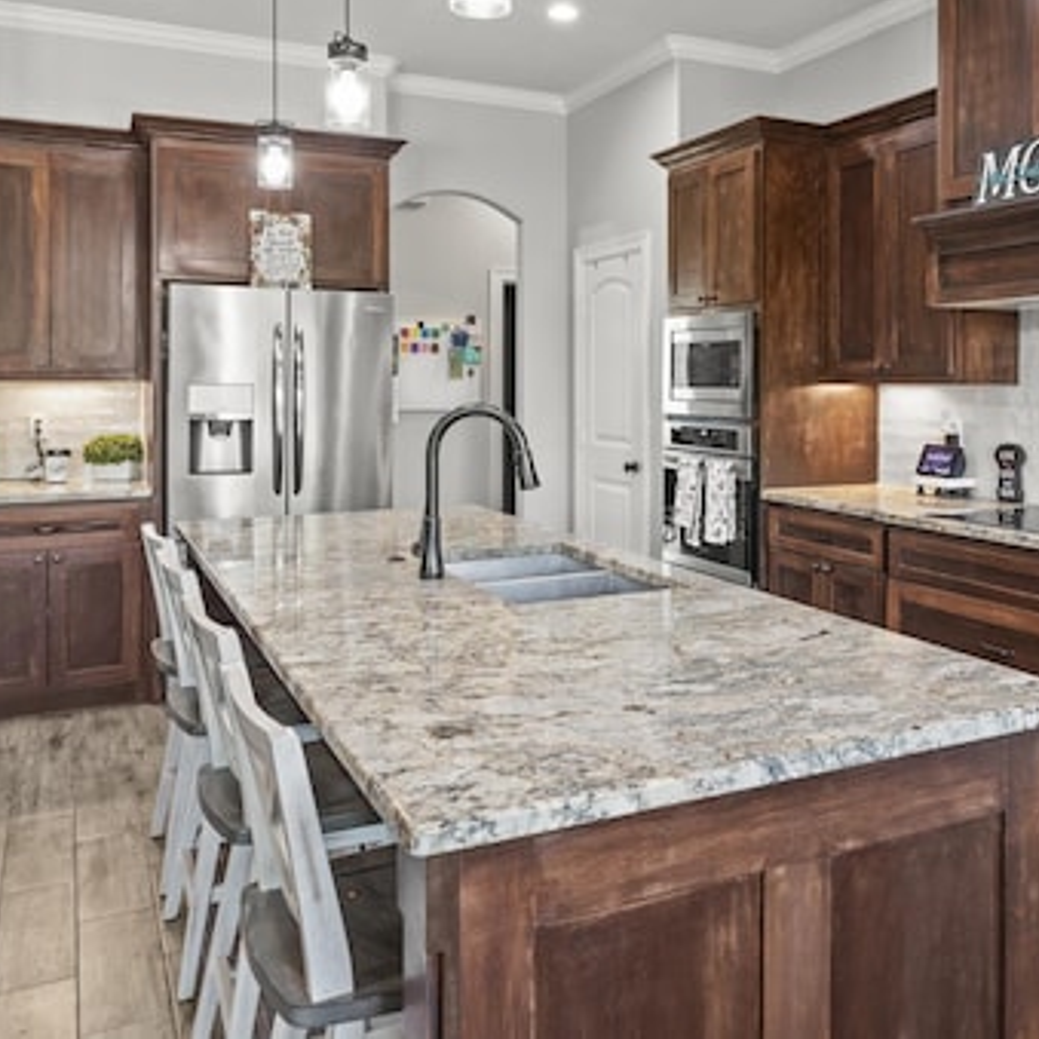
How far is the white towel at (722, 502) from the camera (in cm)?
477.3
